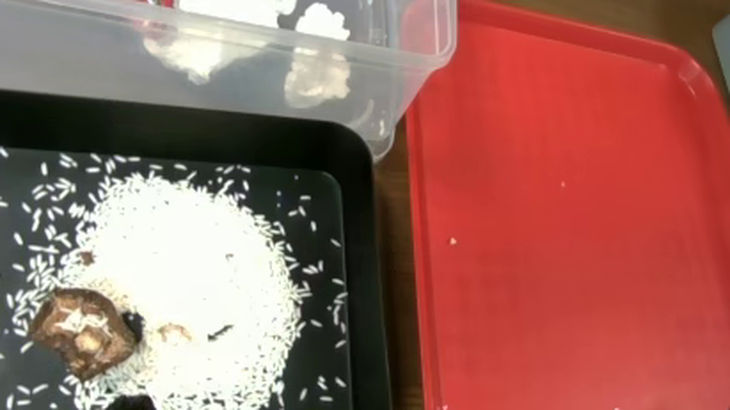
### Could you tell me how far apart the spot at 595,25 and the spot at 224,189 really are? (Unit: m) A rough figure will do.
Approx. 0.34 m

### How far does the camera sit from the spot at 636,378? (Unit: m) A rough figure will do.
Approx. 0.35 m

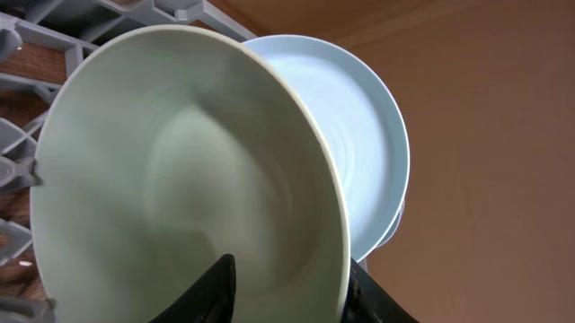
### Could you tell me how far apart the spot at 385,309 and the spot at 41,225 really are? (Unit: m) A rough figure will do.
Approx. 0.13 m

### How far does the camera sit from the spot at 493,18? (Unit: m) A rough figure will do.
Approx. 0.47 m

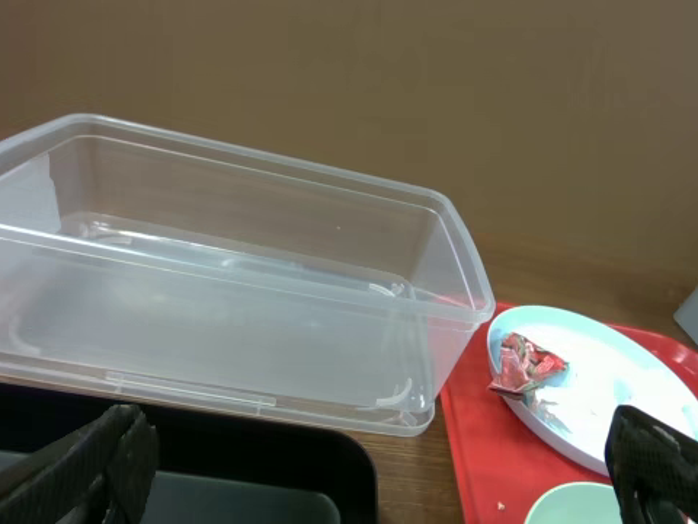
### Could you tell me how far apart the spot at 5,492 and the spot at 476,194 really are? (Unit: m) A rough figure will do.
Approx. 0.59 m

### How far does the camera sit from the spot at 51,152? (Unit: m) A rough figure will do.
Approx. 0.35 m

